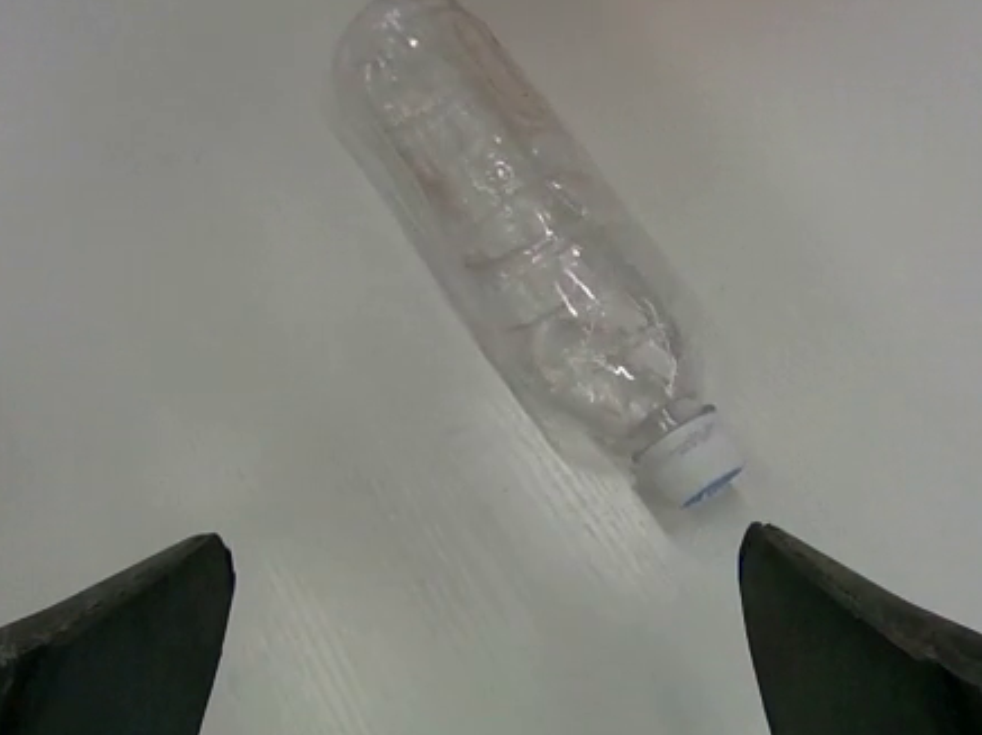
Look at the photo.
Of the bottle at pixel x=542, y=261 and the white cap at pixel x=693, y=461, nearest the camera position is the white cap.
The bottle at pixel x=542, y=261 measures 7.5cm across.
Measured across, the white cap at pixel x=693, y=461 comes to 3.0cm.
